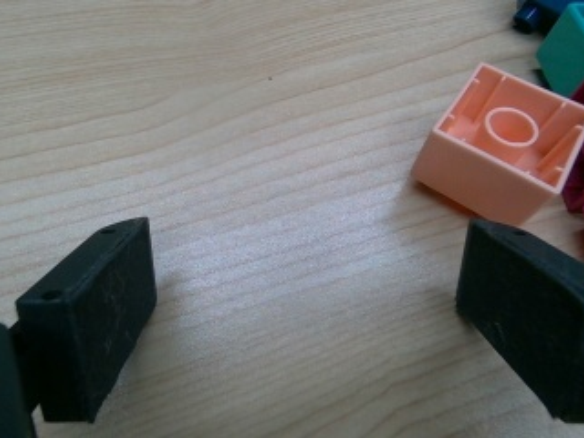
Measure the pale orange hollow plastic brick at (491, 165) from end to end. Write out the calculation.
Physical size ≈ 3.6 cm
Opposite edges: (472, 209), (529, 85)
Size in pixels = sqrt((529 - 472)^2 + (209 - 85)^2) = 136 px
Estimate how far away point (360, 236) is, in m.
0.111
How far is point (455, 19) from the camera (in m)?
0.157
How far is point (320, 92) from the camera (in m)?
0.137
